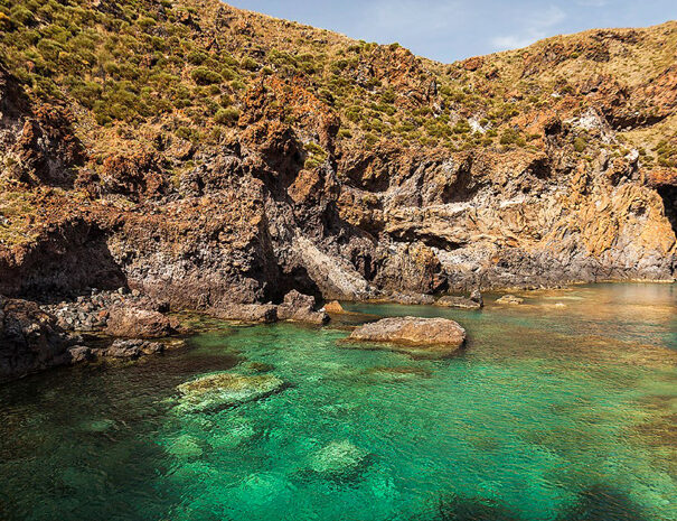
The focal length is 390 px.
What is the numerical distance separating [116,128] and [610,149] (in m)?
65.1

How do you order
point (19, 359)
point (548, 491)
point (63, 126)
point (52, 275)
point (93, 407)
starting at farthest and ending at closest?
point (63, 126) > point (52, 275) > point (19, 359) > point (93, 407) > point (548, 491)

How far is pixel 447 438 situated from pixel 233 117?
36.7 m

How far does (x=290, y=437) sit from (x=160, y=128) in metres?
30.6

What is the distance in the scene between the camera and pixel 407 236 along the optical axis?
1882 inches

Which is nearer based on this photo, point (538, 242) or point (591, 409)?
point (591, 409)

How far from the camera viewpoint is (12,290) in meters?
17.1

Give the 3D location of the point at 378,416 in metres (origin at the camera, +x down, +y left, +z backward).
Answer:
(3.90, -1.01, -9.84)

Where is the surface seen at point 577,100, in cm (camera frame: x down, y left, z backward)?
(-2673, -4001, -6550)

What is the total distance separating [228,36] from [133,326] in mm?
63142

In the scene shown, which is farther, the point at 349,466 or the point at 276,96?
the point at 276,96

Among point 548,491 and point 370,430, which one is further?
point 370,430

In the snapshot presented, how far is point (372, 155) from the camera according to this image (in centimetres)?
4775

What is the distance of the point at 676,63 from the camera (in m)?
76.2

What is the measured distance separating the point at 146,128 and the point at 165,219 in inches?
495

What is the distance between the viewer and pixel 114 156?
25938 mm

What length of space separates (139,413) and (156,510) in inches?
150

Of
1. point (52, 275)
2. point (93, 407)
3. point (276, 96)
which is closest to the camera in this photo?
point (93, 407)

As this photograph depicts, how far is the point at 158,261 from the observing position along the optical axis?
22.7 metres

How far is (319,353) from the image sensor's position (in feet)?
50.2

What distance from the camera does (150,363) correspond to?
13203mm

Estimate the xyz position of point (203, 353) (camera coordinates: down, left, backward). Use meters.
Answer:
(3.47, 5.05, -14.63)

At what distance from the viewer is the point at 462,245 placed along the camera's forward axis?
47.6 metres
